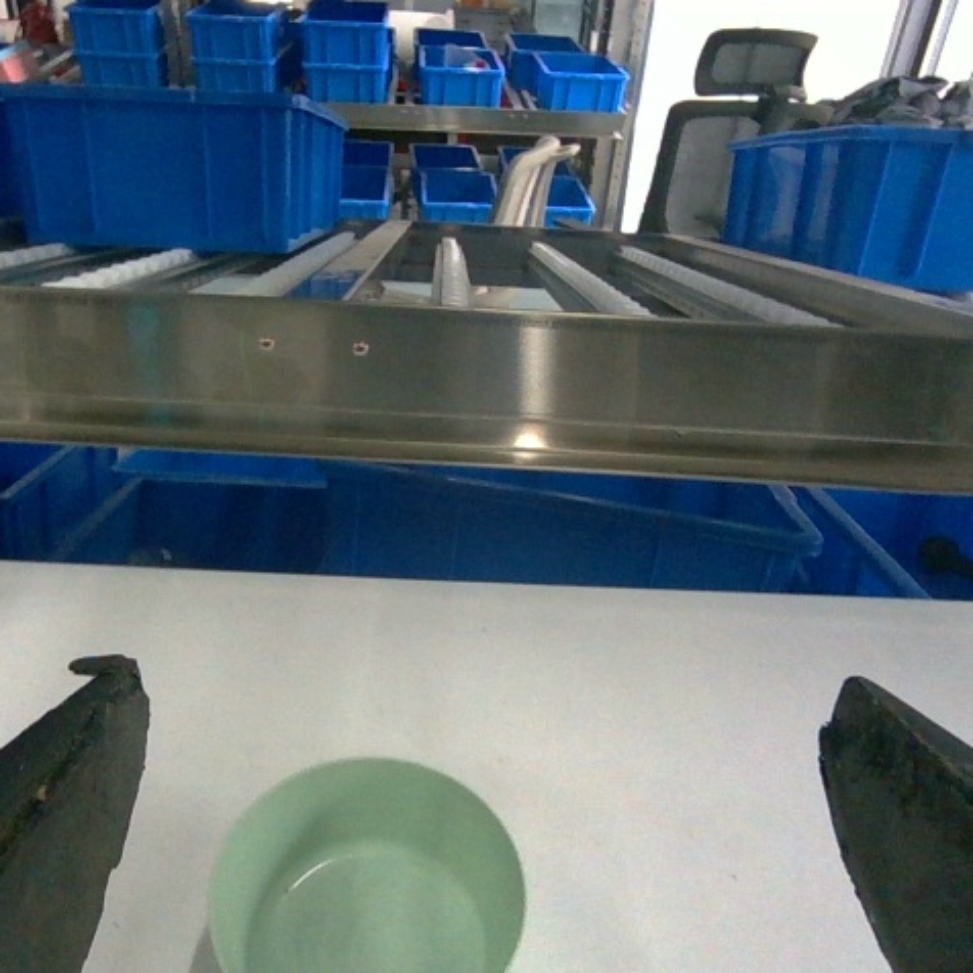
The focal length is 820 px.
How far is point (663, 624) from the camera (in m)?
0.529
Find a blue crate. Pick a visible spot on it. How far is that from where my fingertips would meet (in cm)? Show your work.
Where the fingertips would meet: at (487, 693), depth: about 10.1 cm
Blue crate: at (166, 174), depth: about 92.4 cm
Ahead = object depth - fingertip depth = 92.4 - 10.1 = 82.3 cm
Right of the fingertips: about -28.9 cm
Down from the fingertips: about -40.1 cm
Straight-line distance = sqrt(ahead^2 + right^2 + down^2) = sqrt(82.3^2 + (-28.9)^2 + (-40.1)^2) = 96.0 cm
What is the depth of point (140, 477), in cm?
125.0
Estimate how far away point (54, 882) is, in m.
0.078
